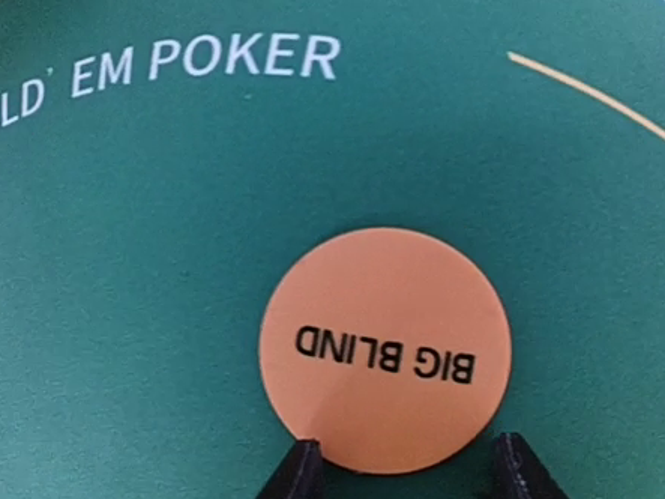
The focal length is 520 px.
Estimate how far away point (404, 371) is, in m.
0.10
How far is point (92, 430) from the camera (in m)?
0.10
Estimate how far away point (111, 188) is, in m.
0.11
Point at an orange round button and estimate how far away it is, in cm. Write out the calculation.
Location: (388, 347)
Opposite edges: (283, 278), (487, 422)
Size in pixels = √((487 - 283)² + (422 - 278)²) = 250 px
Real size ≈ 4.9 cm
Distance = focal length · real size / size in pixels = 520 · 4.9 / 250 = 10.2 cm
